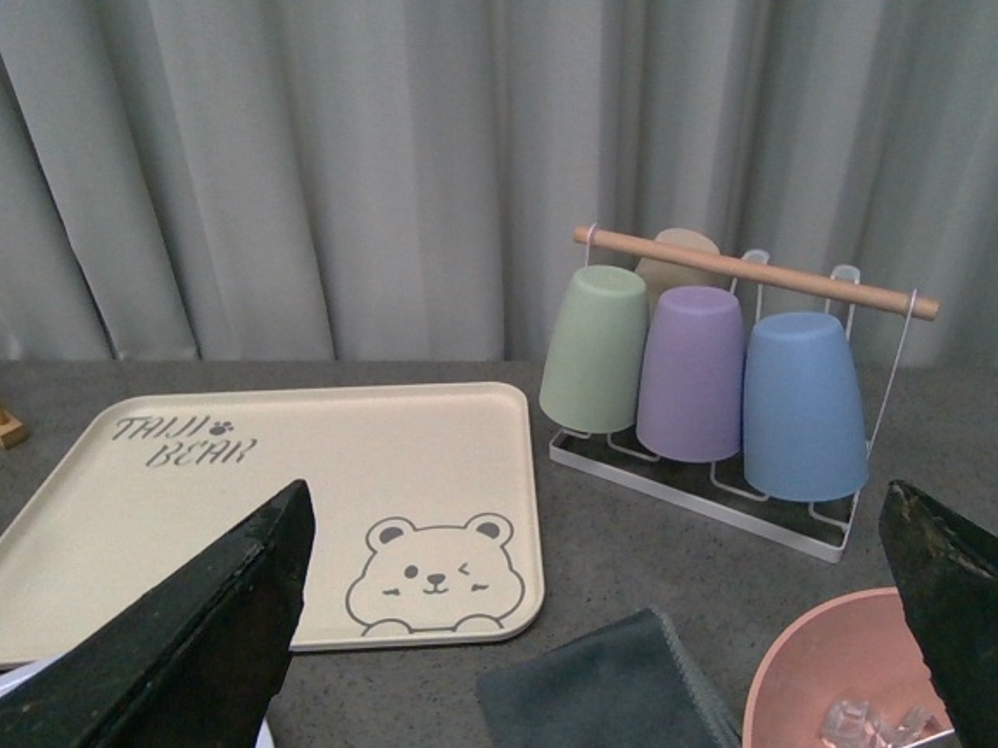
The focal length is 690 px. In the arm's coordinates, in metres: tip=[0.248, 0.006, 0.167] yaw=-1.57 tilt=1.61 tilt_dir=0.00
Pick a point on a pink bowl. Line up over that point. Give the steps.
Pink bowl: at (838, 681)
Spot straight below the gripper: below the picture
Offset right in the picture ~ 0.138 m
Offset up in the picture ~ 0.143 m
Picture right, in the arm's axes = (cos(yaw), sin(yaw)) = (cos(-1.57), sin(-1.57)) = (0.001, -1.000)
Picture up, in the arm's axes = (-sin(yaw), cos(yaw)) = (1.000, 0.001)
Move = offset right * picture right + offset up * picture up = 0.138 * (0.001, -1.000) + 0.143 * (1.000, 0.001) = (0.143, -0.138) m
New position = tip + move = (0.248, 0.006) + (0.143, -0.138) = (0.391, -0.132) m
Distance to move = sqrt(0.143**2 + (-0.138)**2) = 0.199 m
Already lined up (within 0.02 m)? 0.199 >= 0.02, so no
